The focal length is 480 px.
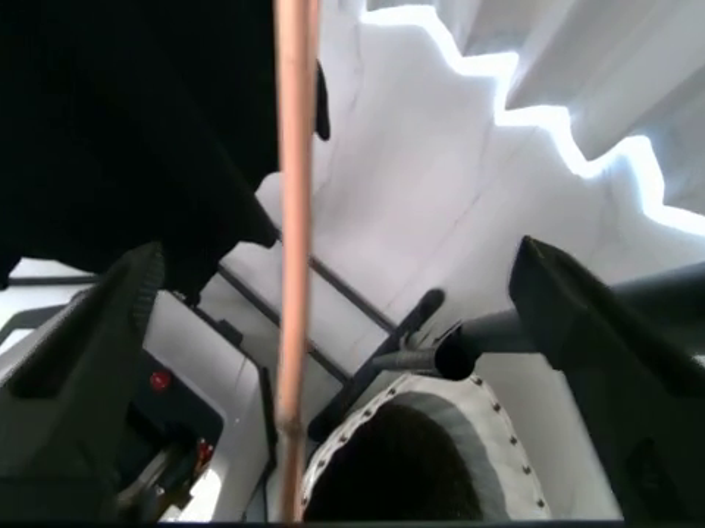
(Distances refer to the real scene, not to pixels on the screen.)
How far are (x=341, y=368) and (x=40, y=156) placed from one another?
786 mm

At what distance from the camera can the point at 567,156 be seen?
1128 millimetres

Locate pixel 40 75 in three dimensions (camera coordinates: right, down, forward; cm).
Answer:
(-19.9, -12.1, 28.1)

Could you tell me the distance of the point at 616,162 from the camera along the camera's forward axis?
1.120m

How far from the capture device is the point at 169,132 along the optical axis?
40.6 centimetres

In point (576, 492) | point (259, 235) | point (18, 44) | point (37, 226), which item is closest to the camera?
point (18, 44)

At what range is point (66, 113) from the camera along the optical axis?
0.315m

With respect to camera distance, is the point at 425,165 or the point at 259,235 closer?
the point at 259,235

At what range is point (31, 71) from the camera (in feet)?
0.901

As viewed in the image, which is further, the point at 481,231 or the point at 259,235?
the point at 481,231

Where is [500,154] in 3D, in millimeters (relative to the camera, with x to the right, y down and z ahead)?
(333, -251, 1129)

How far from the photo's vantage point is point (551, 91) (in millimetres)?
1118

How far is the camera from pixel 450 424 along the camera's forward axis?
2.647 feet

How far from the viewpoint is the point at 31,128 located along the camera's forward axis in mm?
299

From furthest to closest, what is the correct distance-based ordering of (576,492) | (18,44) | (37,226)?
(576,492), (37,226), (18,44)

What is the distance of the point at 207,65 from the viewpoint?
417mm

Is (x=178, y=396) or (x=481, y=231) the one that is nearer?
(x=178, y=396)

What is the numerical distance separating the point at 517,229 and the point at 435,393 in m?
0.532

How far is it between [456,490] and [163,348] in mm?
567

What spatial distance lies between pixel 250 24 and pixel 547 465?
103.9 centimetres

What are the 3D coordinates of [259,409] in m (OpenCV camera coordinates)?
(-0.162, 0.251, 0.803)

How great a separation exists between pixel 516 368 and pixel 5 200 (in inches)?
40.01

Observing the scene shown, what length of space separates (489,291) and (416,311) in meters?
0.174
